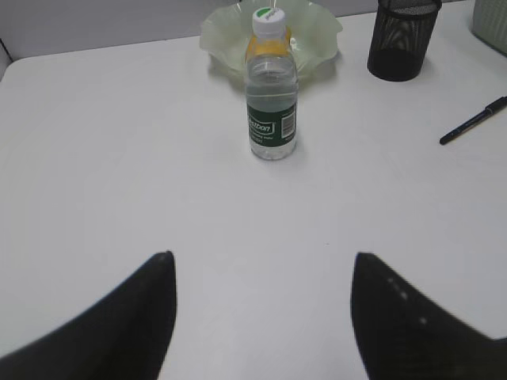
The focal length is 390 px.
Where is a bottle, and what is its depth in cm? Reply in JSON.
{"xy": [271, 95], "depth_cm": 40.8}
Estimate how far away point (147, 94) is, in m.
0.581
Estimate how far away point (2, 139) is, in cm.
52.9
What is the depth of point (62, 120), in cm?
55.0
